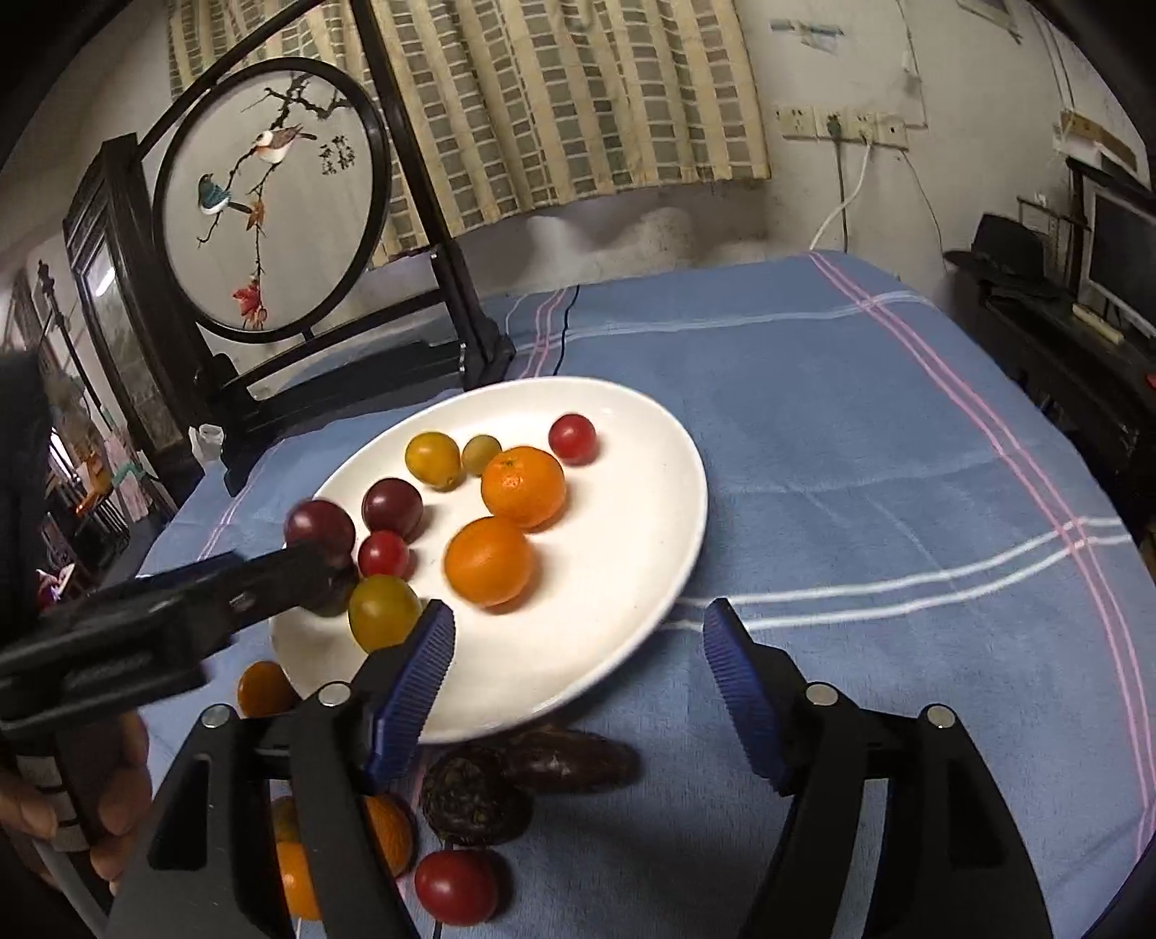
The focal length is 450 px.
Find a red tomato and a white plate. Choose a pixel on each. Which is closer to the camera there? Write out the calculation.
Red tomato: pixel (571, 435), depth ≈ 26.6 cm
White plate: pixel (615, 559), depth ≈ 21.7 cm
Depths: 21.7 < 26.6
Closer to the camera: white plate
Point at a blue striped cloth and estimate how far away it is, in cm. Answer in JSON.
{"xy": [904, 529], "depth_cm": 18.3}
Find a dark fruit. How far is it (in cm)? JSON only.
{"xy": [391, 506], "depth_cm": 24.4}
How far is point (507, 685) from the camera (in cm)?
17.7
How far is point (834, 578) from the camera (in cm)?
17.9
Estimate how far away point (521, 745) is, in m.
0.13
